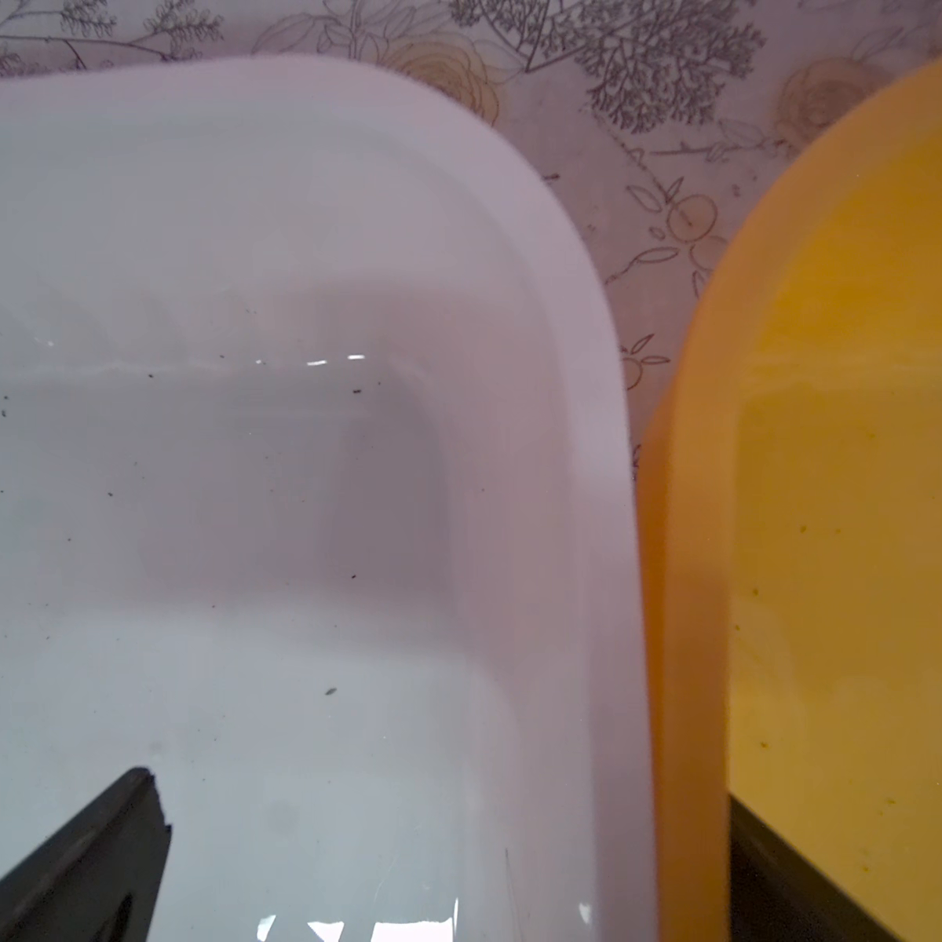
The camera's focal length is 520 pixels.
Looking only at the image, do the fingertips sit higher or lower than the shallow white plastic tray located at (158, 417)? lower
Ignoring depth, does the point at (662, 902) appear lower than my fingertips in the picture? yes
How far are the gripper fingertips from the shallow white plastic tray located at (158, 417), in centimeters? 11.2cm
